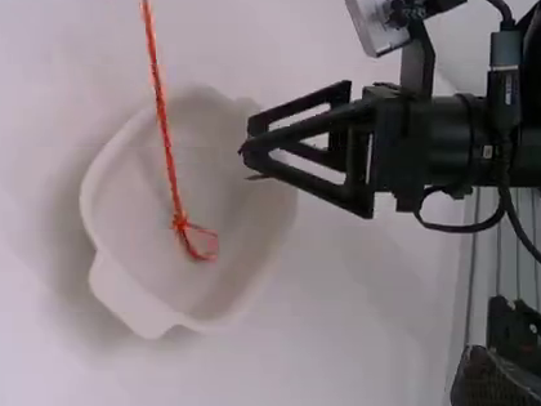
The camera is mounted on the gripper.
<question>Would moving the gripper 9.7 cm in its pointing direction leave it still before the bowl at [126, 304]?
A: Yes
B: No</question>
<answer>A</answer>
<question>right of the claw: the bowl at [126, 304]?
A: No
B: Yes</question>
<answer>A</answer>
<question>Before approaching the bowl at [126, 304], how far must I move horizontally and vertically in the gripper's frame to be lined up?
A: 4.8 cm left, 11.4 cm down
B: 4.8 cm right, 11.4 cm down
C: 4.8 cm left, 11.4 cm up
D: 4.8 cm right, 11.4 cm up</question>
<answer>A</answer>
